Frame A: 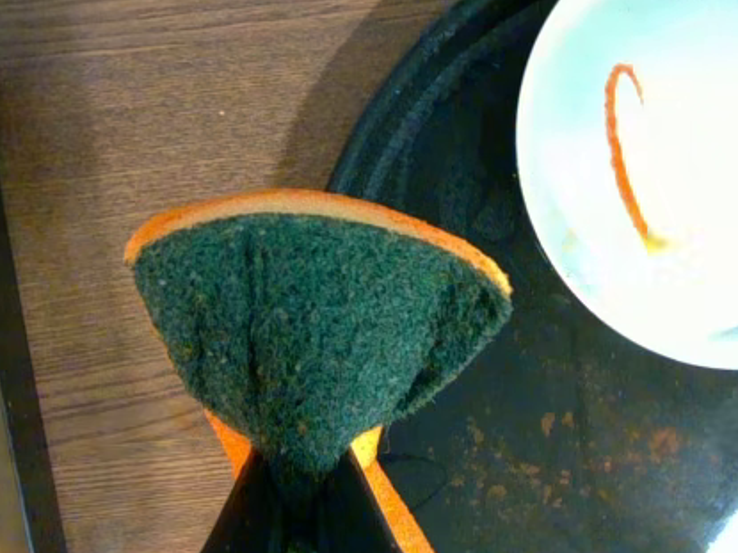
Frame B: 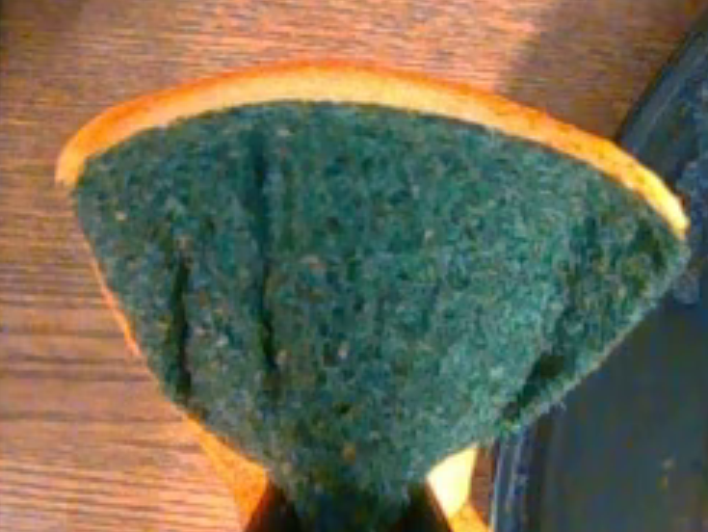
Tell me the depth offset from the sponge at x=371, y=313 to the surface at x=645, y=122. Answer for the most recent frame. 13.4 cm.
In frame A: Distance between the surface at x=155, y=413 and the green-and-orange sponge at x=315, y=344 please Roughly 19.3 cm.
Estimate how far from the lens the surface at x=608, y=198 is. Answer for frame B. The camera is 8.2 cm from the surface at x=608, y=198.
